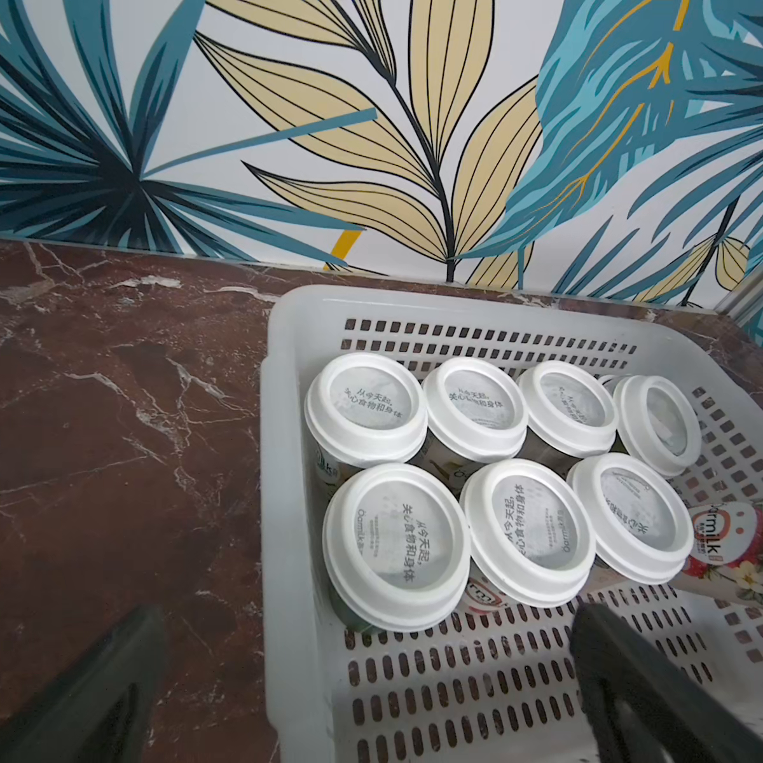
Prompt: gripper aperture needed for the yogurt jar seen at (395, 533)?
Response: 2.7 inches.

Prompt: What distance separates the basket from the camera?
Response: 9.3 inches.

